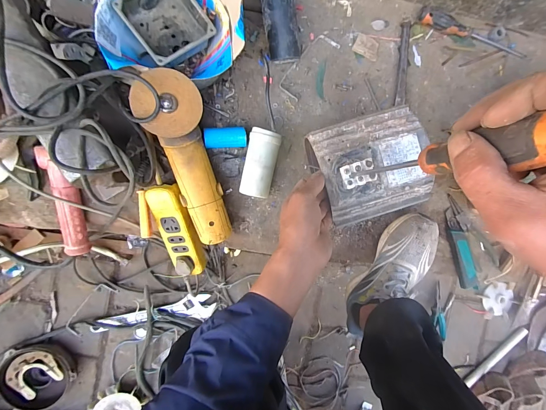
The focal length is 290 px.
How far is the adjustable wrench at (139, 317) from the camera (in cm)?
70.4
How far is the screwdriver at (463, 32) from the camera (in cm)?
57.0
